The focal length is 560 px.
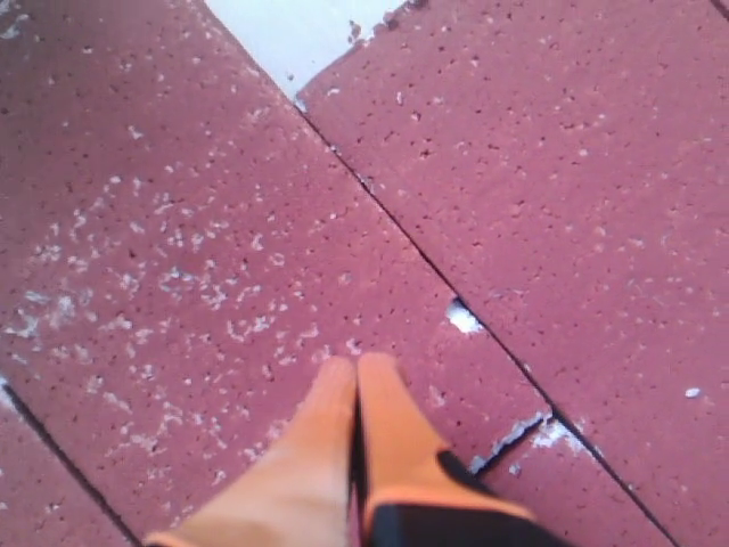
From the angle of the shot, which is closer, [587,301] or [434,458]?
[434,458]

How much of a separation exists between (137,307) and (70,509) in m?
0.061

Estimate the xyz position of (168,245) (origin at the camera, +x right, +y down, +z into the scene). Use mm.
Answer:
(-60, -1, 172)

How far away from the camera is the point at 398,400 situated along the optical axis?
3.73 inches

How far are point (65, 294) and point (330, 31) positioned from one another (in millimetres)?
114

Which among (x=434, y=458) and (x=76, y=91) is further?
(x=76, y=91)

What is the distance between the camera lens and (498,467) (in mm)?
169

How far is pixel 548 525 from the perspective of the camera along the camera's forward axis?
0.168 meters

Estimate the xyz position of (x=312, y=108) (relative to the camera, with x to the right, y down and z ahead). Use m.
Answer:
(-0.015, -0.043, 0.172)

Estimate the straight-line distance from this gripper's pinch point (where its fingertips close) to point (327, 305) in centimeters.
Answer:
5.3

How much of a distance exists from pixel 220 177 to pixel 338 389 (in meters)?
0.097

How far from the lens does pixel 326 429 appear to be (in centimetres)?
8.6

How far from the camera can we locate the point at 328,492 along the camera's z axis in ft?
0.227

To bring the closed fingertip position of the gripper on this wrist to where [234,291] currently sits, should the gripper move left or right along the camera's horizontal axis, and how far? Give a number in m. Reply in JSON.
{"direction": "left", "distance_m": 0.039}

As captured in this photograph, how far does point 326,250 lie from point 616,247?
8.8cm

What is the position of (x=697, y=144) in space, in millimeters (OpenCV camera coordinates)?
(102, -32, 173)

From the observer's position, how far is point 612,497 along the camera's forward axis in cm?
16.8

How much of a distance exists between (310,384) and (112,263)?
0.232 feet

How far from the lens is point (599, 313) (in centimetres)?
17.1

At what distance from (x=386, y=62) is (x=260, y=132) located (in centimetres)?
4.4

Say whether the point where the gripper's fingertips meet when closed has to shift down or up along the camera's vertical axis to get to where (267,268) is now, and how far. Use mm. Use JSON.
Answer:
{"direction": "up", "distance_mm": 26}

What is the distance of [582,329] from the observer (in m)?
0.171

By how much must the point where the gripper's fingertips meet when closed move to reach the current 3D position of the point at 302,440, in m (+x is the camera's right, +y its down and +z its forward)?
(-0.008, -0.004, -0.038)

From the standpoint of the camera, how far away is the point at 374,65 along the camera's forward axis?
0.173 m
